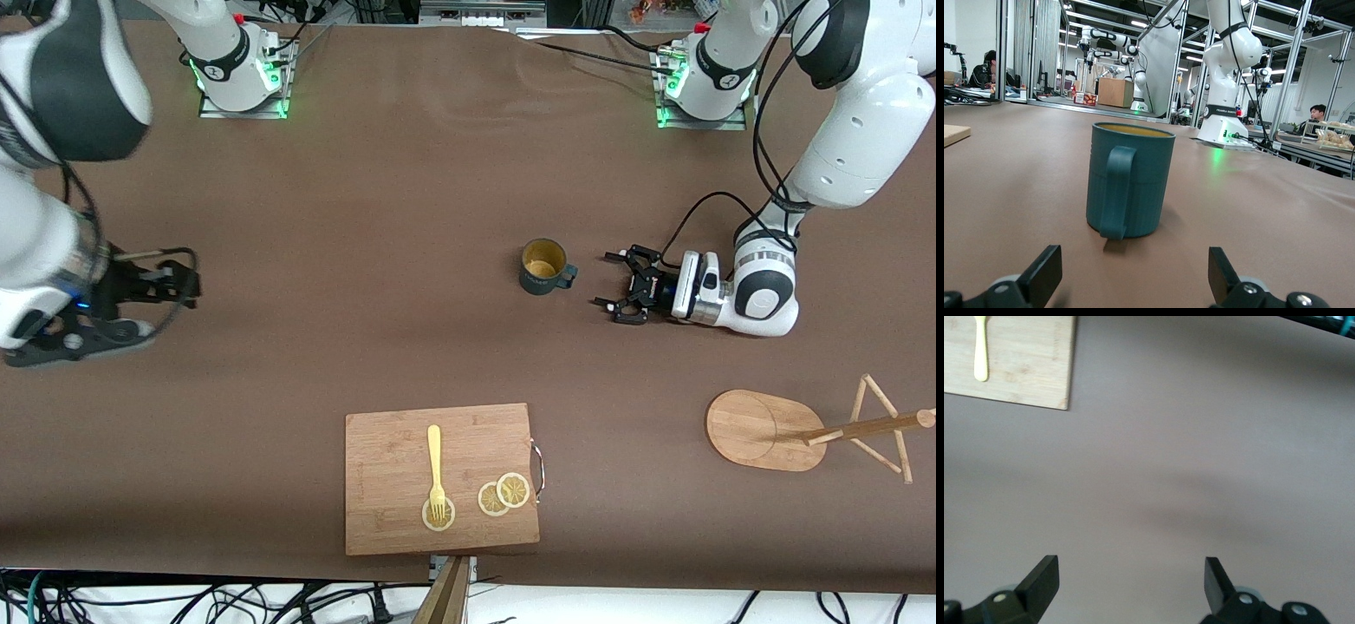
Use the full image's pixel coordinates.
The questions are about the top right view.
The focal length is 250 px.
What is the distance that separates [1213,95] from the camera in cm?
92.5

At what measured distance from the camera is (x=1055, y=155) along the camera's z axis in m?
0.464

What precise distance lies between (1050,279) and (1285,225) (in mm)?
280

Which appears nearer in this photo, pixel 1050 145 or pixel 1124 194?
pixel 1124 194

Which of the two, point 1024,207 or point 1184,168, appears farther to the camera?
point 1184,168

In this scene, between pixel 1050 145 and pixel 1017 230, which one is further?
pixel 1050 145

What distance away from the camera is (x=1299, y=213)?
35.3 cm

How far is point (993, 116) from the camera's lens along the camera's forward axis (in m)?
0.833

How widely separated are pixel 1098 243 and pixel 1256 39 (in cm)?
89.6

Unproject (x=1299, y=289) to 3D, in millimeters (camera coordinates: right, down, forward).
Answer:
(114, 102, 189)

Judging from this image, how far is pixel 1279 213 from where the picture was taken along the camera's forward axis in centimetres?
34.0

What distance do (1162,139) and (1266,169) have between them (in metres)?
0.527

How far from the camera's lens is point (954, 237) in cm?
18.7

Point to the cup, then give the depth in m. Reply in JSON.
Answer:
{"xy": [1130, 183], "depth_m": 0.220}

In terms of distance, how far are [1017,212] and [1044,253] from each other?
12.5cm

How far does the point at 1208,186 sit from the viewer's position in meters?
0.417

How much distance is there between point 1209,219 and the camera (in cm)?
28.9

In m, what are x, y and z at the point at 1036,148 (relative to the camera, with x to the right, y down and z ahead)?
(-0.228, -0.015, 0.491)
